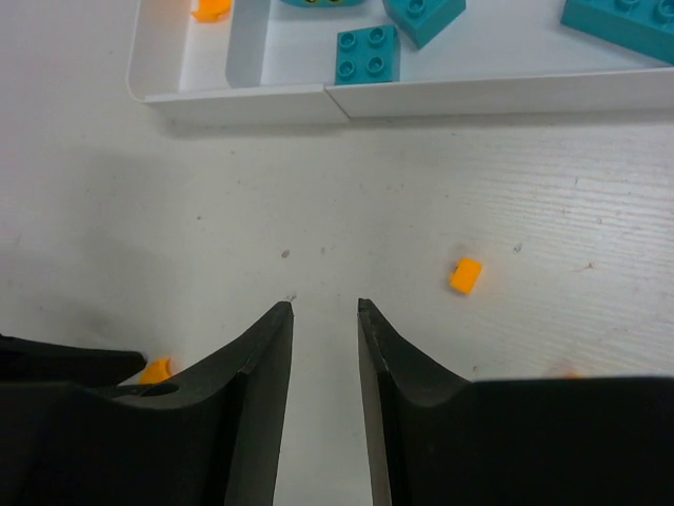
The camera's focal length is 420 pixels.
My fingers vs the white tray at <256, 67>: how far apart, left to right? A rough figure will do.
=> 5 cm to the left.
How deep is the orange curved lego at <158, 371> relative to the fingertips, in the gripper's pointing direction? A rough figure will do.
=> About 4 cm.
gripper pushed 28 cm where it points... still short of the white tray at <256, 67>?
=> No.
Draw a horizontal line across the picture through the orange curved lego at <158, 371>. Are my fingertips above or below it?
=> Above.
